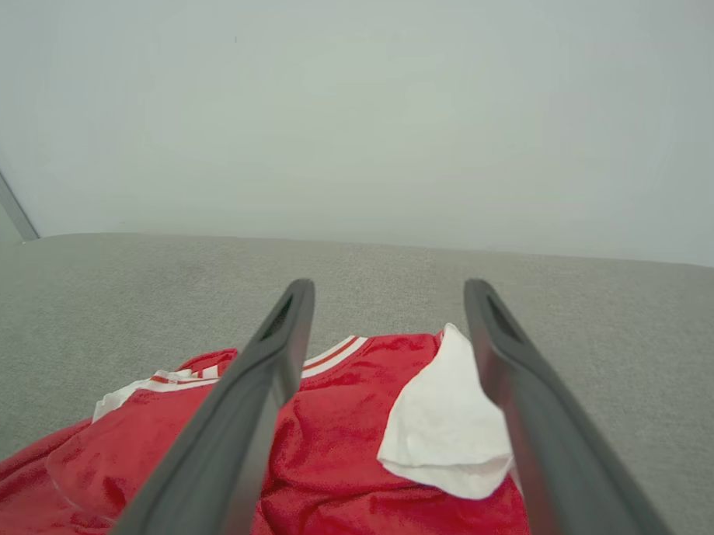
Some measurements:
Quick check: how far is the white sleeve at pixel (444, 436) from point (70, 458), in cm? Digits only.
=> 21.3
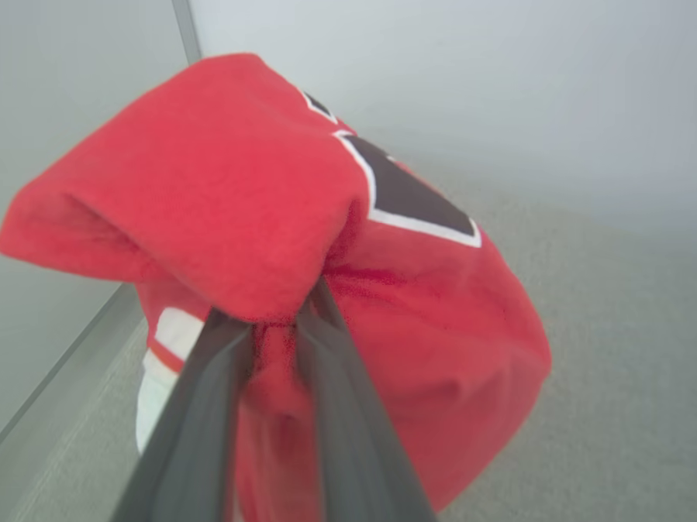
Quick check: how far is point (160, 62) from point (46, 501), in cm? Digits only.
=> 50.8
